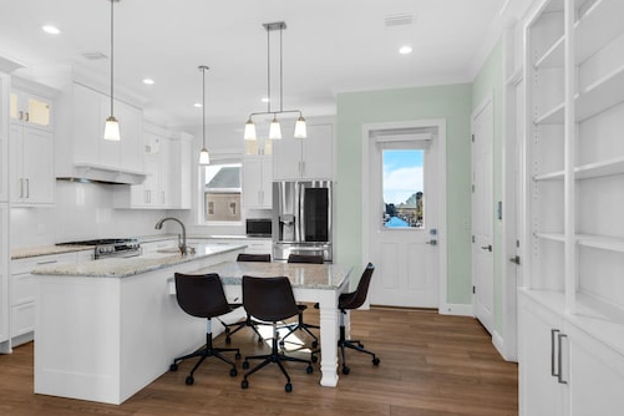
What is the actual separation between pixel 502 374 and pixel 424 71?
10.6 ft

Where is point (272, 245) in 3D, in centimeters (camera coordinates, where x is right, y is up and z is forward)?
(-57, -55, 591)

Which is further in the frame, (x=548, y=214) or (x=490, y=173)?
(x=490, y=173)

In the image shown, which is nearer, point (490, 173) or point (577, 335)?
point (577, 335)

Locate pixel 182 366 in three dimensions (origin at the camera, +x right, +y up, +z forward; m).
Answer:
(-1.05, -1.29, 3.32)

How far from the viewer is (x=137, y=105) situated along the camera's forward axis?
5783 mm

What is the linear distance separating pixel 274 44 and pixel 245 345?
9.32 ft

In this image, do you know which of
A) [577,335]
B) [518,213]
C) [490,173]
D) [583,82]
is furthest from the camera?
[490,173]

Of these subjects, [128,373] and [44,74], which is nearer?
[128,373]

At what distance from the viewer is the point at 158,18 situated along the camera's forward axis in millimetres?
3414

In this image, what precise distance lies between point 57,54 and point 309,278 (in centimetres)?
341

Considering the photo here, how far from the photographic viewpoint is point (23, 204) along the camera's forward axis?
4.26 metres

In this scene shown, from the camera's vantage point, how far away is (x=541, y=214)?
2.13 meters

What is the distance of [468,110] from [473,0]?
194cm

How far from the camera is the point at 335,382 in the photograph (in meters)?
2.96

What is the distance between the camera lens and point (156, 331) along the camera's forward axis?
3.05 meters

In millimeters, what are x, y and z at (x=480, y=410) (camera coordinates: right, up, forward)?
(1055, -1273, 2593)

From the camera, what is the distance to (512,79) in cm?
344

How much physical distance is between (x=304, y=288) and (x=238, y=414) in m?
0.91

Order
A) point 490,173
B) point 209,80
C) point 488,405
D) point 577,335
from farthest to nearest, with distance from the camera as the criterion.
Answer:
point 209,80 > point 490,173 > point 488,405 > point 577,335

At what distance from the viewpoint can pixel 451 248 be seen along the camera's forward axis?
5060 millimetres

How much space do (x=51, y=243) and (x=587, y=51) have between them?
5322 millimetres

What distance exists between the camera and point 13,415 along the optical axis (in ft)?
8.18
